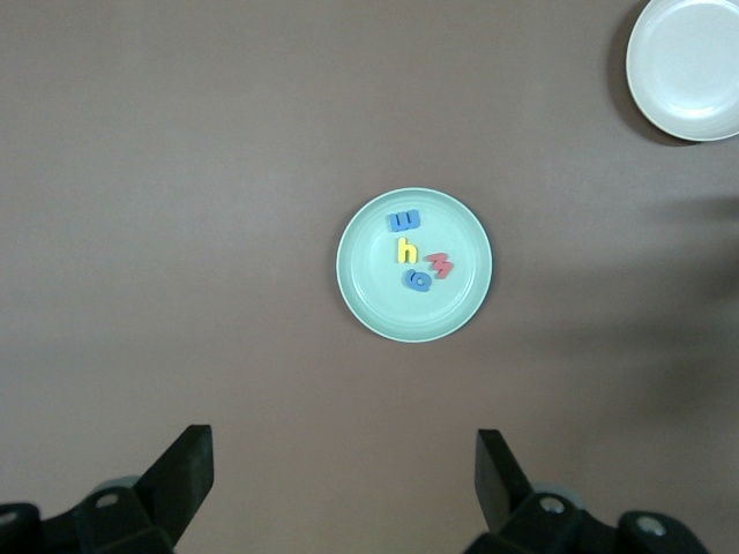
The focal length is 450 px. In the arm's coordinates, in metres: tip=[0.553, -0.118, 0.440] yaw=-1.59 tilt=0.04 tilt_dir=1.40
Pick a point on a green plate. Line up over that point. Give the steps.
Green plate: at (386, 297)
Spot straight below the gripper: (378, 301)
Offset right in the picture ≈ 0.010 m
Offset up in the picture ≈ 0.005 m
Picture right, in the arm's axes = (cos(yaw), sin(yaw)) = (cos(-1.59), sin(-1.59)) = (-0.019, -1.000)
Picture up, in the arm's axes = (-sin(yaw), cos(yaw)) = (1.000, -0.019)
Move = offset right × picture right + offset up × picture up = 0.010 × (-0.019, -1.000) + 0.005 × (1.000, -0.019) = (0.005, -0.010) m
Target = tip + move = (0.553, -0.118) + (0.005, -0.010) = (0.558, -0.128) m
Distance to move = √(0.005² + (-0.010)²) = 0.011 m
Lined up before moving (within 0.02 m)? 0.011 < 0.02, so yes
